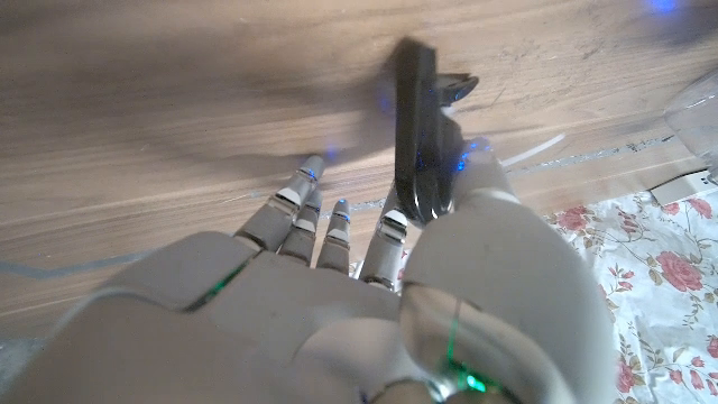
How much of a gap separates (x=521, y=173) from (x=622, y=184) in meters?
0.39

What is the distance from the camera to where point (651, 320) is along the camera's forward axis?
47.1cm

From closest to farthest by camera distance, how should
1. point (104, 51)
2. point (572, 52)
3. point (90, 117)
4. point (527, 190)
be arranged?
point (104, 51), point (90, 117), point (572, 52), point (527, 190)

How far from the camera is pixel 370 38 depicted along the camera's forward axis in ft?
0.38

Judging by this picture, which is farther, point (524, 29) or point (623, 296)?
point (623, 296)

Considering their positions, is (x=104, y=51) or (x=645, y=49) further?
(x=645, y=49)

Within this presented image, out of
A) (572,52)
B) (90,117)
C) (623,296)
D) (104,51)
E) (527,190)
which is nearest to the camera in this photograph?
(104,51)

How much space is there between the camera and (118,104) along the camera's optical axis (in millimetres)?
112

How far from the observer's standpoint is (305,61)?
11.7 centimetres

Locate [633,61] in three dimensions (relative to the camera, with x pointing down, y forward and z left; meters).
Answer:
(-0.098, 0.177, -0.191)

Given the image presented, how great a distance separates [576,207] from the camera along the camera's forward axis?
1.929 feet

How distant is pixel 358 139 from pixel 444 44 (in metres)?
0.07

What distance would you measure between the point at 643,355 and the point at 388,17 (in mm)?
673

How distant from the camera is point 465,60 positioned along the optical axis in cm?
14.0

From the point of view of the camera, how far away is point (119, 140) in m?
0.13

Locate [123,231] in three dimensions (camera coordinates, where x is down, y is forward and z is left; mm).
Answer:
(16, 201, 192)

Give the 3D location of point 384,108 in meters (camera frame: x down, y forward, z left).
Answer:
(-0.059, 0.156, -0.013)

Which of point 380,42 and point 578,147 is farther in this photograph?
point 578,147

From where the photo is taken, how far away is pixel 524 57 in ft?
0.49

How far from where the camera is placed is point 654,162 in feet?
1.40

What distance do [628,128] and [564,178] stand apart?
4.30 inches

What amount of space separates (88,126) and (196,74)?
5.9cm

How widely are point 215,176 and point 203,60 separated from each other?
0.08m
